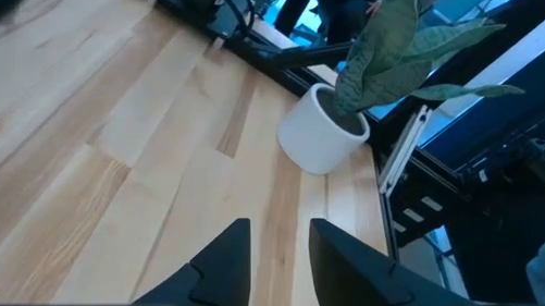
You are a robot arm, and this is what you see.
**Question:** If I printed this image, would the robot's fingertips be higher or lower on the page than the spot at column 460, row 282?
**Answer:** higher

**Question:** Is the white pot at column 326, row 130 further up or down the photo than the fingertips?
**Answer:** up

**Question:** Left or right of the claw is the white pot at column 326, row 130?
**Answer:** right

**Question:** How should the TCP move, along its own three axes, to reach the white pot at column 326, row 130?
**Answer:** right 3.1 inches, then down 1.4 inches, then forward 12.1 inches

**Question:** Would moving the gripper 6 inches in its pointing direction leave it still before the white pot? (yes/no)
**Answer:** yes

